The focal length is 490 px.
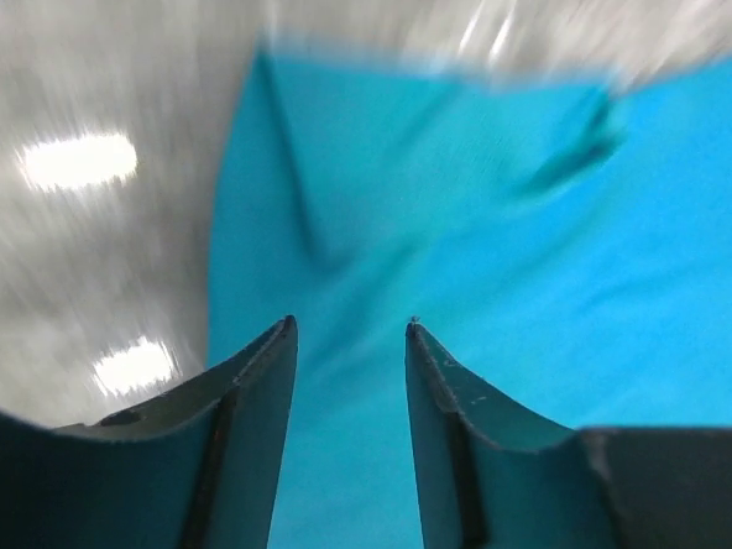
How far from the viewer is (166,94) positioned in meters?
0.165

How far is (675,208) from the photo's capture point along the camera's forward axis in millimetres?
260

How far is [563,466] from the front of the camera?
3.6 centimetres

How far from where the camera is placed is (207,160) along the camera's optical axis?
175mm

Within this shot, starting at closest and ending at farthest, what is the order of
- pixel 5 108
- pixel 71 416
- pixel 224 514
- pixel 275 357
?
pixel 224 514, pixel 275 357, pixel 5 108, pixel 71 416

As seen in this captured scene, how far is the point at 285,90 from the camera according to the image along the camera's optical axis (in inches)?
6.94

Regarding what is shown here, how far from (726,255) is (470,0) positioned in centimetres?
22.0

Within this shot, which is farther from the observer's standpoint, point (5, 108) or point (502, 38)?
point (502, 38)

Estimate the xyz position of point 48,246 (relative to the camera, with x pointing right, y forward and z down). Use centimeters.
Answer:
(-10.8, 16.4, -0.9)

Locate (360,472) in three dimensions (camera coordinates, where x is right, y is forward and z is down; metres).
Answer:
(-0.003, 0.229, 0.094)

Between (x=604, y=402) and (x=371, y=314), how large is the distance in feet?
0.532

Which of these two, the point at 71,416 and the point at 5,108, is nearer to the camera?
the point at 5,108

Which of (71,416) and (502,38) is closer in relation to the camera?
(71,416)

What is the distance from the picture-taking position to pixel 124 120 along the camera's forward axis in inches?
6.39

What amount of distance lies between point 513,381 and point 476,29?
0.167 meters

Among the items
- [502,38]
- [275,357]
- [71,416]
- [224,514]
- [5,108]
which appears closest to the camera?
[224,514]

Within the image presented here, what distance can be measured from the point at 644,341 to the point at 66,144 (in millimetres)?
299

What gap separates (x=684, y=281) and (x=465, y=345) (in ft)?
0.487

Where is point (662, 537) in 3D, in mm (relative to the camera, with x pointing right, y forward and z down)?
(18, 29, 16)

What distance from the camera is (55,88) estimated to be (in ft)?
0.504

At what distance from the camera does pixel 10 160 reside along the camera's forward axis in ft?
0.505

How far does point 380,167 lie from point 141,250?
0.095m

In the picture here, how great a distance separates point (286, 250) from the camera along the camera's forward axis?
190mm
